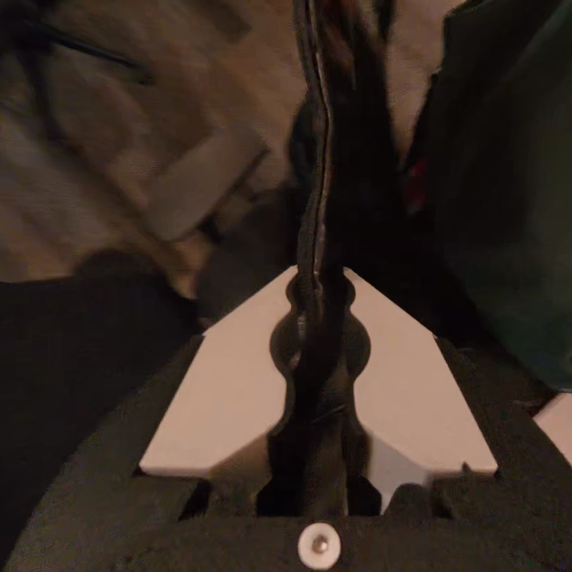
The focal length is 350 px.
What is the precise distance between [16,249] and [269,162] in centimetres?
102.7

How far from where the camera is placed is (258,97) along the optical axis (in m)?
1.368

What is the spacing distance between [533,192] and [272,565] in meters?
0.228

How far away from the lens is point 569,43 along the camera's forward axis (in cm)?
16.8

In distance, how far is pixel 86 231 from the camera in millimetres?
1443

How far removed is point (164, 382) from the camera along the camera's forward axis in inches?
3.29

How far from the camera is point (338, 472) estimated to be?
130 mm

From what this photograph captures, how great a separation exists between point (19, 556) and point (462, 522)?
0.068m

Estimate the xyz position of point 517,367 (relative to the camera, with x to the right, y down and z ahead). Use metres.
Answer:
(0.333, 0.119, 0.469)

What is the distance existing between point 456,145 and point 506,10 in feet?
0.278

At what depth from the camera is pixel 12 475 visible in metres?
0.328

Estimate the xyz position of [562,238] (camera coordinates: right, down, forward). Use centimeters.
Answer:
(15.3, -2.6, 18.3)

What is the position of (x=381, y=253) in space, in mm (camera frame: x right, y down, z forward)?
(112, -35, 404)

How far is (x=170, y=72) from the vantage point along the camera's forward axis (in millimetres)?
1437

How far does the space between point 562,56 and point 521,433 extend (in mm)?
202

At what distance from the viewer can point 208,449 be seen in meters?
0.067

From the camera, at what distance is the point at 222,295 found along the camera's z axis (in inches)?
31.01
